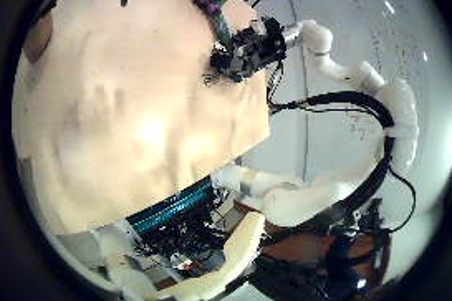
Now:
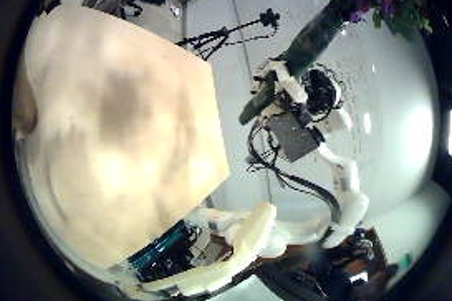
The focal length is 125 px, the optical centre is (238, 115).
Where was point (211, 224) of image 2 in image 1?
[243, 186]
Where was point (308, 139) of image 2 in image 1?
moved
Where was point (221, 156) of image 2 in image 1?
[263, 111]
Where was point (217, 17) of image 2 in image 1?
out of view
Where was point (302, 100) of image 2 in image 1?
moved
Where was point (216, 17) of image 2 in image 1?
out of view
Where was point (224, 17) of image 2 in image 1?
out of view
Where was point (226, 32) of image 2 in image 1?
out of view
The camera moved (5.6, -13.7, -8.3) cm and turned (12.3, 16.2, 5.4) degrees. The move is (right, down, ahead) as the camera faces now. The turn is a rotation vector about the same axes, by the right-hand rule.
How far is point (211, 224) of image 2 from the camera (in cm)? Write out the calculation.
Match in image 1: (243, 186)
Lens distortion: too large to triangulate
Depth by eye ~ 39.7 cm
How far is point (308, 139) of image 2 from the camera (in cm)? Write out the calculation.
Match in image 1: it moved, so can't triangulate
Depth by eye ~ 13.8 cm
